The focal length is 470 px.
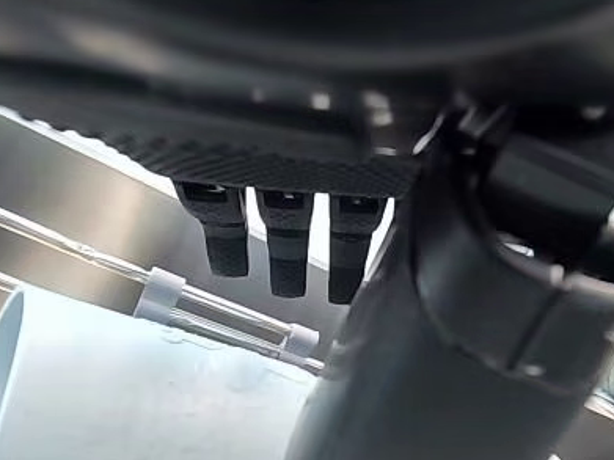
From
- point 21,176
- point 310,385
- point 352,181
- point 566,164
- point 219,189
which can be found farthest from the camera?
point 21,176

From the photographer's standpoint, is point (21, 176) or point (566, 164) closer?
point (566, 164)

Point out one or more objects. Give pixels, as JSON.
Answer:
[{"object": "cup", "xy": [110, 430]}]

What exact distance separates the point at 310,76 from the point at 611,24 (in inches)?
1.09

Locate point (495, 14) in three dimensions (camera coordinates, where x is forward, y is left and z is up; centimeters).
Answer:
(4.3, -1.7, 1.9)

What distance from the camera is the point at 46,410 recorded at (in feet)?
0.416

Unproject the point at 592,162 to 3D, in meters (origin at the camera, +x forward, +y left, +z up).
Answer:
(0.050, -0.031, 0.007)

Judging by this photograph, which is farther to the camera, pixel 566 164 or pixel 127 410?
pixel 127 410

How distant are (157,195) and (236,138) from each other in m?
0.322

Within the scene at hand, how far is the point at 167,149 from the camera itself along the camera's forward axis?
7.9 cm

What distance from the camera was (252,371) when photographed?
16.7 cm

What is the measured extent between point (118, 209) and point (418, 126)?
0.336 meters

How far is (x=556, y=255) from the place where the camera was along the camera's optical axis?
5.7 centimetres

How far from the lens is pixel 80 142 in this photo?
35.9 centimetres

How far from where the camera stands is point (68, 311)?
0.149 meters

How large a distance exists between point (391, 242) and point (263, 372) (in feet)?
0.389

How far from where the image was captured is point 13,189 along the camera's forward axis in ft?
1.122

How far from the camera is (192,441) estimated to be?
142 mm
